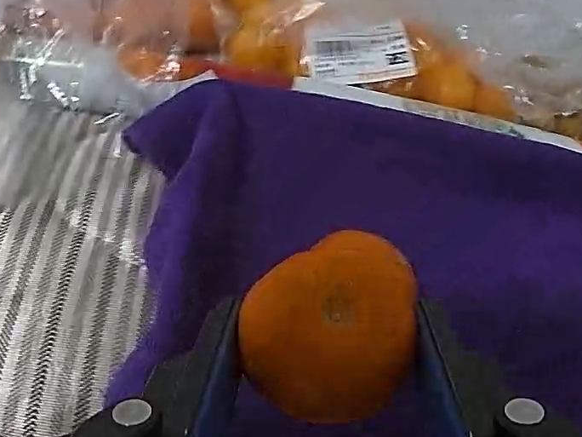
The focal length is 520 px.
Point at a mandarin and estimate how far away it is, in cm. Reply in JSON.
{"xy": [331, 325], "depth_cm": 10.1}
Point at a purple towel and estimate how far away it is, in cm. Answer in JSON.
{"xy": [505, 236], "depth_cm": 23.7}
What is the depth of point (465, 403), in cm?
7.9
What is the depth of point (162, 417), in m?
0.076
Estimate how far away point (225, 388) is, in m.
0.092
